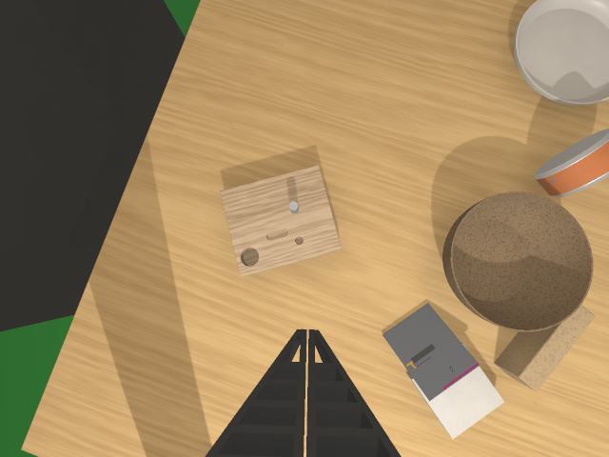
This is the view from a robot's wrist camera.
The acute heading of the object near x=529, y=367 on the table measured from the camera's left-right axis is 49 deg.
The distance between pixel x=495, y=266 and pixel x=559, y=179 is 119 mm.
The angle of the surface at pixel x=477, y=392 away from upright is 90 deg.
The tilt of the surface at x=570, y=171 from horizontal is 56 deg.
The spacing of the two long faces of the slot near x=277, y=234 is 9 mm.
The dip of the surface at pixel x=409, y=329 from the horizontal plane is 22 deg.
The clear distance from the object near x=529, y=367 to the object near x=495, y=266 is 7 mm.
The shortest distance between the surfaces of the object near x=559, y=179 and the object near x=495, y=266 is 23 mm.
